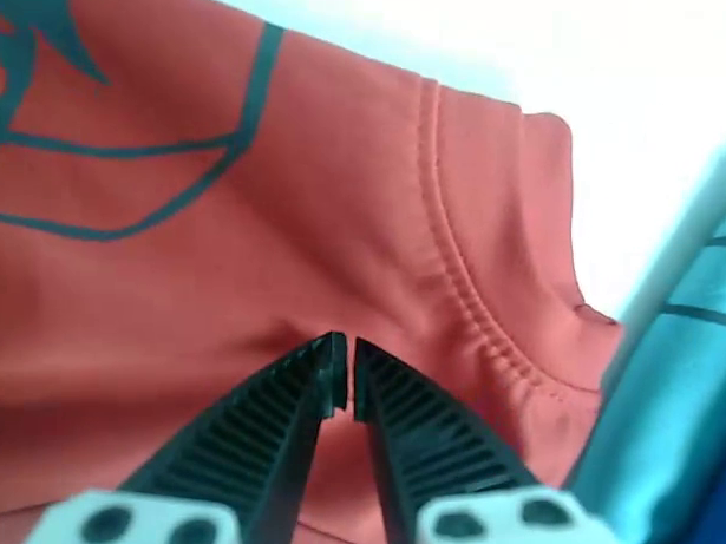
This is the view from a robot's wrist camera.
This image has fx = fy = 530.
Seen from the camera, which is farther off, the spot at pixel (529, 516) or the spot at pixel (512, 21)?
spot at pixel (512, 21)

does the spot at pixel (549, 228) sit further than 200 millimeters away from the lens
no

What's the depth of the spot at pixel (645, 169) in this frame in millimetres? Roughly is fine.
136

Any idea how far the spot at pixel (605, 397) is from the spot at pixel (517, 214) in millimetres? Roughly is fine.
57

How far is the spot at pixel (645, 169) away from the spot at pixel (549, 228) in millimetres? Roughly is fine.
30

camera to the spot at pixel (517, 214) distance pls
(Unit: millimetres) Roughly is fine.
129

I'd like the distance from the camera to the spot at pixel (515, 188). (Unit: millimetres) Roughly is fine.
128

